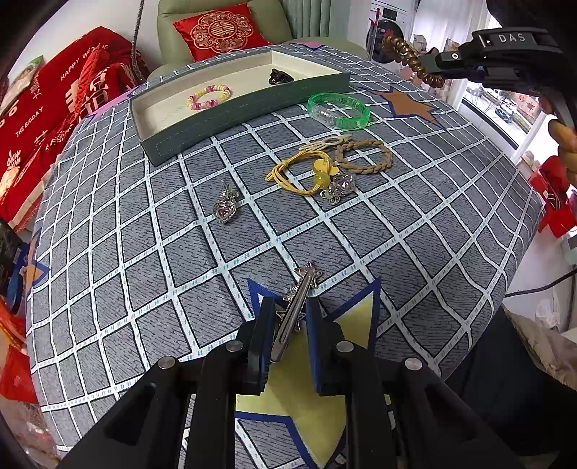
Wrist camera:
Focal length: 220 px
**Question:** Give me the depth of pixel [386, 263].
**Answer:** 14.1 centimeters.

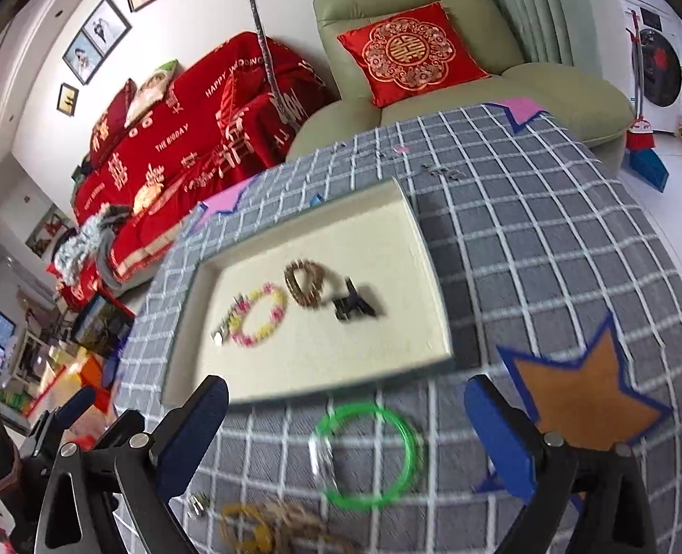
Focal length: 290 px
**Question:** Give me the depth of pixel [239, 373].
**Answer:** 26.2 centimeters.

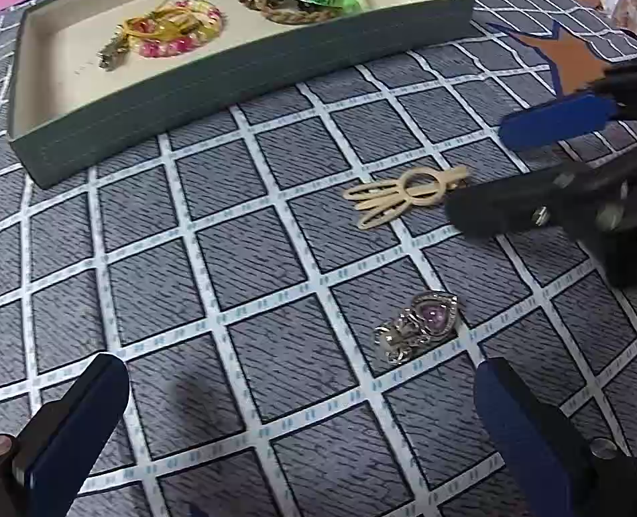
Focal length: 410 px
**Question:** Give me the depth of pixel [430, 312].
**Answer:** 14.1 centimeters.

